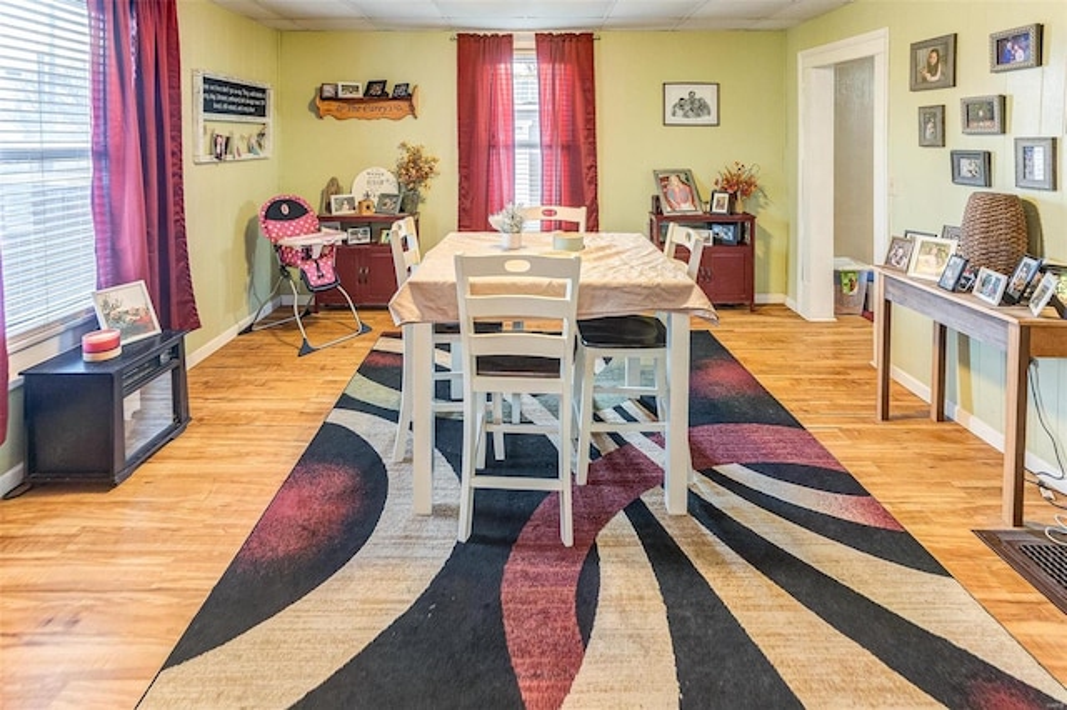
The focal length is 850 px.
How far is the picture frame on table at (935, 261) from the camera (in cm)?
371.5
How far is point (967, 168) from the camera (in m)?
3.83
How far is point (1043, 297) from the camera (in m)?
2.83
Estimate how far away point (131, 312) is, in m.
3.80
